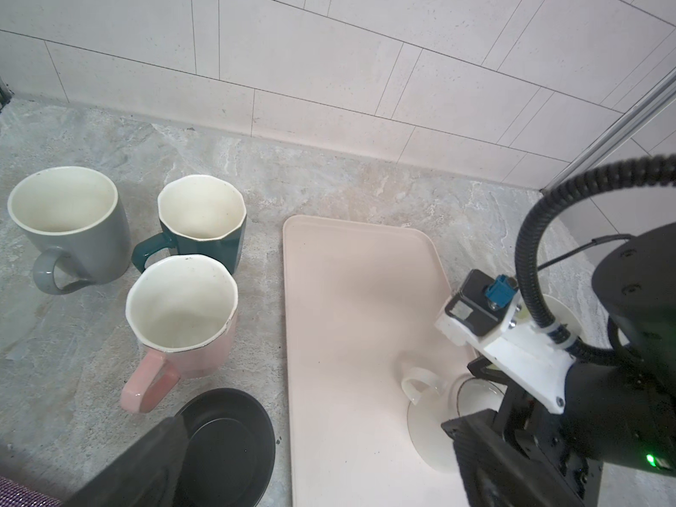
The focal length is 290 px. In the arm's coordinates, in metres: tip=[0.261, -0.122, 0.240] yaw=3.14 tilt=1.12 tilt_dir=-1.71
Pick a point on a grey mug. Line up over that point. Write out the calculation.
Grey mug: pixel (66, 210)
Spot straight below the gripper: (259, 470)
Error right in the picture: about -0.222 m
Error up in the picture: about 0.210 m
Picture right, in the arm's axes = (cos(yaw), sin(yaw)) = (cos(3.14), sin(3.14)) = (-1.000, 0.002)
Picture up, in the arm's axes = (-sin(yaw), cos(yaw)) = (-0.002, -1.000)
Move = error right * picture right + error up * picture up = -0.222 * (-1.000, 0.002) + 0.210 * (-0.002, -1.000) = (0.222, -0.210) m
New position = tip + move = (0.261, -0.122) + (0.222, -0.210) = (0.483, -0.332) m
Distance to move = sqrt(0.222^2 + (-0.210)^2) = 0.306 m
Lined up already (within 0.02 m)? 0.306 >= 0.02, so no
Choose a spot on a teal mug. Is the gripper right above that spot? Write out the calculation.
Teal mug: pixel (201, 206)
Spot straight below the gripper: (259, 470)
Error right in the picture: about -0.093 m
Error up in the picture: about 0.227 m
Picture right, in the arm's axes = (cos(yaw), sin(yaw)) = (cos(3.14), sin(3.14)) = (-1.000, 0.002)
Picture up, in the arm's axes = (-sin(yaw), cos(yaw)) = (-0.002, -1.000)
Move = error right * picture right + error up * picture up = -0.093 * (-1.000, 0.002) + 0.227 * (-0.002, -1.000) = (0.093, -0.227) m
New position = tip + move = (0.261, -0.122) + (0.093, -0.227) = (0.354, -0.349) m
Distance to move = sqrt(0.093^2 + (-0.227)^2) = 0.245 m
Lined up (within 0.02 m)? 0.245 >= 0.02, so no
